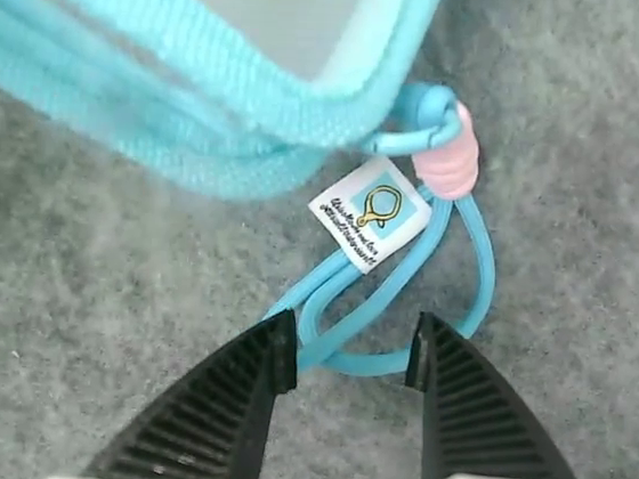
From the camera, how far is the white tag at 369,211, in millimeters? 161 mm
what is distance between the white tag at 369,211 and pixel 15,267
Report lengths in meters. 0.106 m
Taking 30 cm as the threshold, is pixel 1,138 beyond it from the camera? no
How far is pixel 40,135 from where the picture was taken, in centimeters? 15.6 cm
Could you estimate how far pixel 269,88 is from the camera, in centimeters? 8.3 cm
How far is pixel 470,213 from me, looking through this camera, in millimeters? 162 mm
